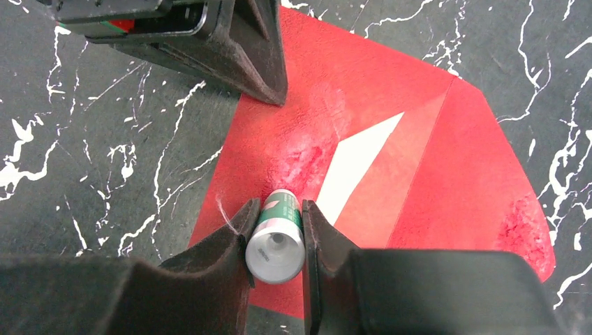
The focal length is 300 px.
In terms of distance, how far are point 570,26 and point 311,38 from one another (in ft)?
0.51

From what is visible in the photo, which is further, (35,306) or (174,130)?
(174,130)

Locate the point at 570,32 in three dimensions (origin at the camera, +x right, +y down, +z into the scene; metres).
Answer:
(0.162, -0.082, 0.177)

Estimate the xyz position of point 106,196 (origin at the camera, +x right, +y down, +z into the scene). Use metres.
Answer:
(-0.105, 0.014, 0.167)

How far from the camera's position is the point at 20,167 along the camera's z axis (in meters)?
0.16

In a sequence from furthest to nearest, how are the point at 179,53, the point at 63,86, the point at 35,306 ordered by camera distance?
the point at 63,86
the point at 179,53
the point at 35,306

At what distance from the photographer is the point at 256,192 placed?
169 mm

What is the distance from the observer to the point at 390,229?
179 millimetres

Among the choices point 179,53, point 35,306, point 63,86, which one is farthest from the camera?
point 63,86

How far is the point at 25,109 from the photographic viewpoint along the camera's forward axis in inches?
6.28

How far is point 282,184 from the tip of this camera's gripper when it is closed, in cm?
2.3

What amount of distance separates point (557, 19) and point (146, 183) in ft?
0.84

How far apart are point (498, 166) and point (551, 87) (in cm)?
5.7

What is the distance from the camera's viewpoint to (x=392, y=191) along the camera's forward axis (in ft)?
0.58

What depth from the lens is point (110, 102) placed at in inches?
6.39

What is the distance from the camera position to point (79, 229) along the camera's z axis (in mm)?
167

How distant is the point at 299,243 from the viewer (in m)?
0.10

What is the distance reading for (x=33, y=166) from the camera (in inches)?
6.40

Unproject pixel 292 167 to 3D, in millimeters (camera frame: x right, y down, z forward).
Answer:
(-2, -2, 170)

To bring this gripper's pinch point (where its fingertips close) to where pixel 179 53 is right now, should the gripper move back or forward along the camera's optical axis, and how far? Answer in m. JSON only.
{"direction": "back", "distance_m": 0.045}

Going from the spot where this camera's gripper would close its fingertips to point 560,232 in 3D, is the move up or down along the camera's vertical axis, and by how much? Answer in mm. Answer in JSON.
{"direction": "down", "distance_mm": 21}

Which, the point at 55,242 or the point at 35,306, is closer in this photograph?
the point at 35,306

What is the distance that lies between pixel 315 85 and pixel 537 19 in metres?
0.14

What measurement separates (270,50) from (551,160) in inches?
7.15

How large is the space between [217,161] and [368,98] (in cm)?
9.1

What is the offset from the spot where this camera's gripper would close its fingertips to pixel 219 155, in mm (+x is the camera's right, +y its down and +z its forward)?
(-35, -26, 18)
